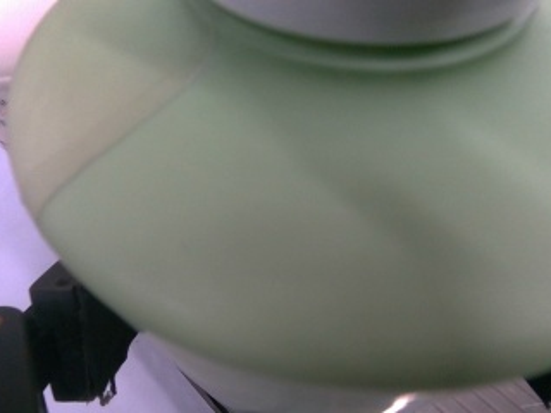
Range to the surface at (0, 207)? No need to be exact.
Around 267 mm

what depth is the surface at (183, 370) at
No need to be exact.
Around 208 mm

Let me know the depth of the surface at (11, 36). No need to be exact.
Around 85 mm

